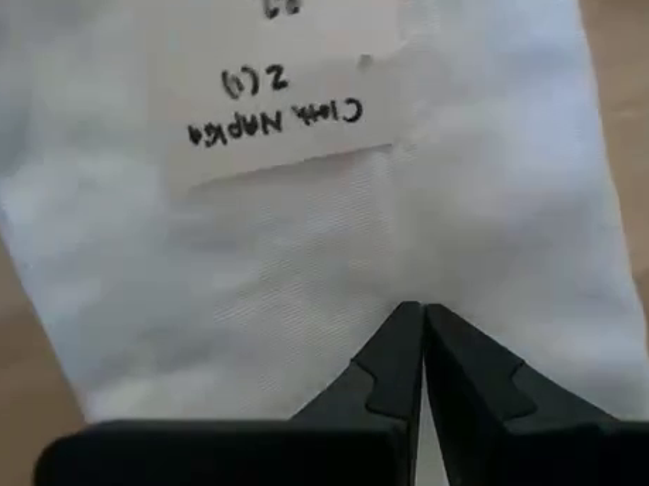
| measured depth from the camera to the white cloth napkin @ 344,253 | 10.7cm |
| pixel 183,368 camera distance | 11.0cm |
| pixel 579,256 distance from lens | 10.8cm |
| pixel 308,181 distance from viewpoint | 10.5cm |
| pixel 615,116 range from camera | 10.9cm |
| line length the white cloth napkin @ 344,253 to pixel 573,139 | 6.2cm |
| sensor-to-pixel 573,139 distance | 10.5cm |
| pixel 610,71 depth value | 10.8cm |
